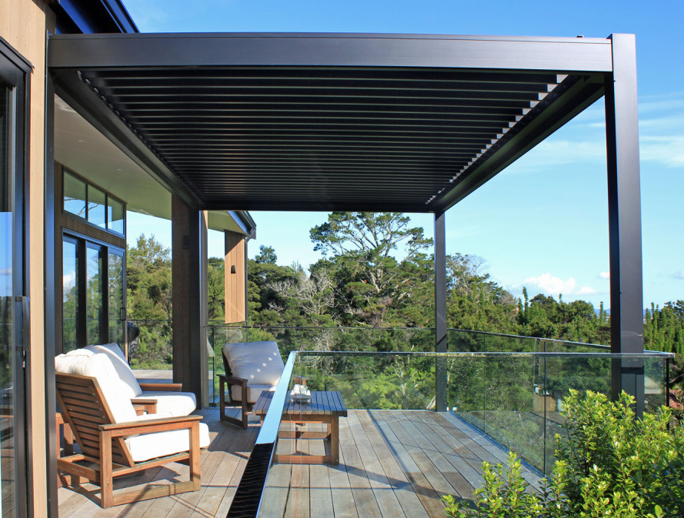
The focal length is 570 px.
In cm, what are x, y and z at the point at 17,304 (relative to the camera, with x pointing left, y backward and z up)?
(158, -274, -22)

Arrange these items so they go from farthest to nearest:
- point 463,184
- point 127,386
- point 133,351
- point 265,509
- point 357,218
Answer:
point 357,218 → point 133,351 → point 463,184 → point 127,386 → point 265,509

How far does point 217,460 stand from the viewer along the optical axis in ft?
15.4

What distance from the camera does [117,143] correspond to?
435 centimetres

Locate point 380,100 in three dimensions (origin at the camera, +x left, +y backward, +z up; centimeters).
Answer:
(-25, -371, 103)

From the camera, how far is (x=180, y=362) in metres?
7.05

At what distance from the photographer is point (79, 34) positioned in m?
3.10

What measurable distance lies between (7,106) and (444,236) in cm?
539

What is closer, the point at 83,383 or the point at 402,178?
the point at 83,383

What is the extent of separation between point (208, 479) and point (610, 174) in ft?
11.2

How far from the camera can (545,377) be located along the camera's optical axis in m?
3.65

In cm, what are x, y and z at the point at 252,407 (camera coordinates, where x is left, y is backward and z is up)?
(96, -609, -161)

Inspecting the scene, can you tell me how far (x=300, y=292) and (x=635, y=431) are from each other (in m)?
18.3

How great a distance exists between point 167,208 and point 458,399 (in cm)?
770

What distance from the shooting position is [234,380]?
616 centimetres

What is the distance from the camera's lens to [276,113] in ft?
13.0

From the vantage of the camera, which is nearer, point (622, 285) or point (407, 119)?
point (622, 285)

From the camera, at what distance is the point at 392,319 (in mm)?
18697

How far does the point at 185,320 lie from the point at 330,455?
482 centimetres

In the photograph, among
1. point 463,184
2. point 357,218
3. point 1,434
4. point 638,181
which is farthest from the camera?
point 357,218

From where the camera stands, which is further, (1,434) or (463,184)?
(463,184)

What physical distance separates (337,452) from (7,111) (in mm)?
2349

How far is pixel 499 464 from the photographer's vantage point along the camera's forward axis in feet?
7.24
